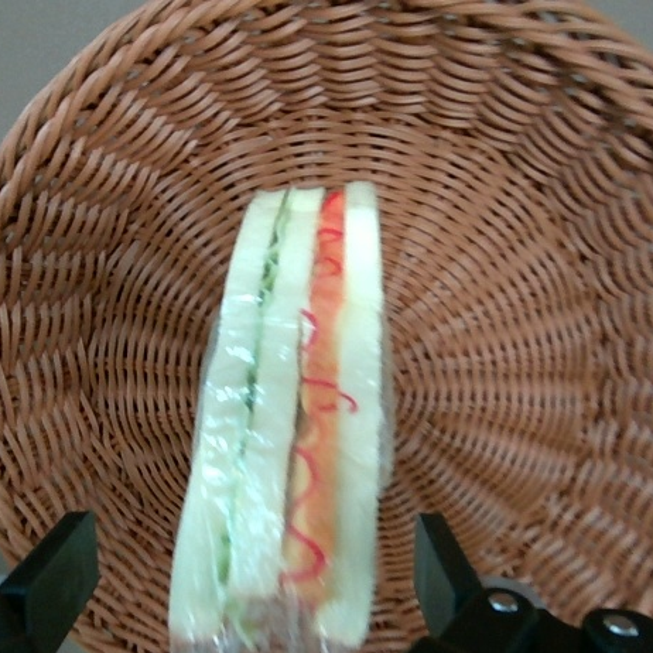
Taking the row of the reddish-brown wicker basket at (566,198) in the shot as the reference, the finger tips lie below it.
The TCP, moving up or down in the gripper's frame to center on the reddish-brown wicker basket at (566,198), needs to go 100 mm up.
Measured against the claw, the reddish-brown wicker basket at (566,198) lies right.
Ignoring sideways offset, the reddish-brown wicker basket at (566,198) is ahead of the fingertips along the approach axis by 63 mm.
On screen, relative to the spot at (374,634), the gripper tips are higher.
